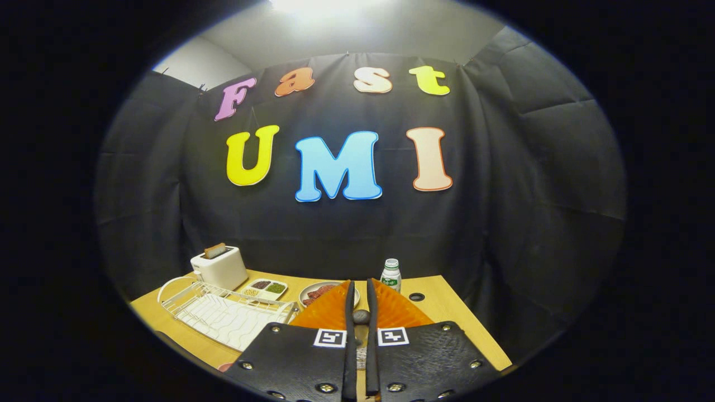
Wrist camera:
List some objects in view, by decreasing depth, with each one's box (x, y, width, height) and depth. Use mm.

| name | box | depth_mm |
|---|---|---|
| colorful letter | [226, 125, 53, 61] | 702 |
| colorful letter | [295, 131, 87, 71] | 680 |
| colorful letter | [406, 127, 46, 65] | 670 |
| colorful letter | [274, 67, 40, 30] | 670 |
| colorful letter | [354, 67, 39, 26] | 658 |
| colorful letter | [408, 65, 42, 30] | 639 |
| divided food tray | [239, 278, 49, 22] | 552 |
| white toaster | [190, 246, 58, 44] | 501 |
| white bottle | [380, 259, 21, 34] | 449 |

